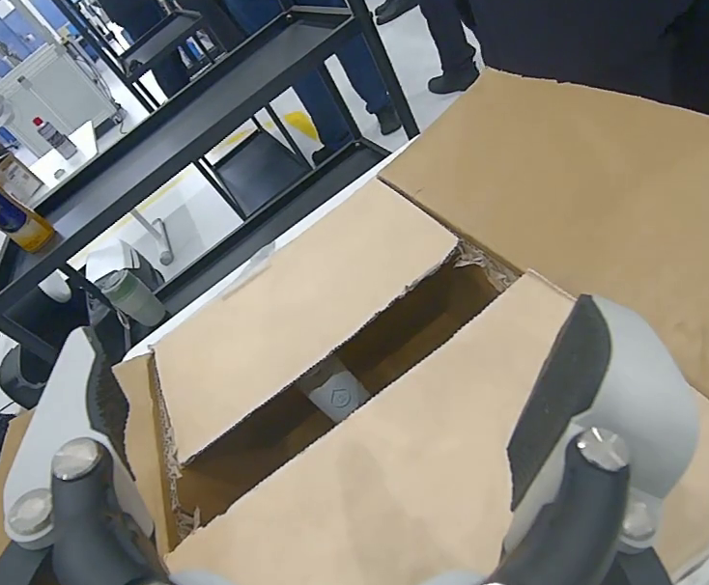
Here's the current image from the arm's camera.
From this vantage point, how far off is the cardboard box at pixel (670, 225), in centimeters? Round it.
Its depth is about 20cm.
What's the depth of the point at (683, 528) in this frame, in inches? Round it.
Its depth is about 6in.
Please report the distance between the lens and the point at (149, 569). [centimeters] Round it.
I'd estimate 6cm.
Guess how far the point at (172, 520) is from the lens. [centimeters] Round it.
I'd estimate 25cm.
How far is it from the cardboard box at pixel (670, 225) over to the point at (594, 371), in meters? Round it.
I'd say 0.17m.
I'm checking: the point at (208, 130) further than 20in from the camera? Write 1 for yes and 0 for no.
1
